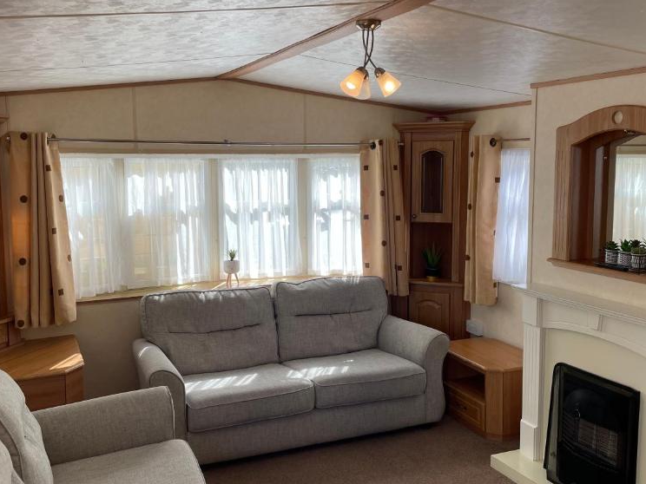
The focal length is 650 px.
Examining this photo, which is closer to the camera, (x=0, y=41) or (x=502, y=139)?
(x=0, y=41)

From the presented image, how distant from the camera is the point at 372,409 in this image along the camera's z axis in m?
4.30

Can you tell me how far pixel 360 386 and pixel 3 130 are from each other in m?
2.95

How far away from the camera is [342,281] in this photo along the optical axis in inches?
199

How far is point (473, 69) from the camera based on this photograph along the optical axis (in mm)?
3662

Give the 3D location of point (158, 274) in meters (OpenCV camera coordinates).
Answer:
(-1.27, 0.25, 4.95)

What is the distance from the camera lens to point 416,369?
4.42 meters

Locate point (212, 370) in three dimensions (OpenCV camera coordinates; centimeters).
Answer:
(-76, 88, 443)

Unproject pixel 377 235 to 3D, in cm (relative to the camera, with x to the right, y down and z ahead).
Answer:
(44, -5, 528)

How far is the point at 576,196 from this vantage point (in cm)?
361

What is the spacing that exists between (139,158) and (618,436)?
3593 millimetres

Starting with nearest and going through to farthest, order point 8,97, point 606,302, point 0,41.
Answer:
point 0,41 < point 606,302 < point 8,97

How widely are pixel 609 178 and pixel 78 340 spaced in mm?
3655

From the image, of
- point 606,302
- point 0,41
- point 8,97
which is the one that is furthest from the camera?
point 8,97

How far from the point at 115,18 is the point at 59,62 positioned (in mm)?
1028

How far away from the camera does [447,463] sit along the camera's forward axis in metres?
3.99

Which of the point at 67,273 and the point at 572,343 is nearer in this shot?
the point at 572,343

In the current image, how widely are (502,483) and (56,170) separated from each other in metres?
3.45

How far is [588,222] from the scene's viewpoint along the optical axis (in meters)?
3.66

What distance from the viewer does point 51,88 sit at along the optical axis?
4.37m

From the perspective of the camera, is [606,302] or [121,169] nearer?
[606,302]

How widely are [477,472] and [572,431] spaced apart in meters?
0.65

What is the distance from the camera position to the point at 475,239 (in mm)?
4884
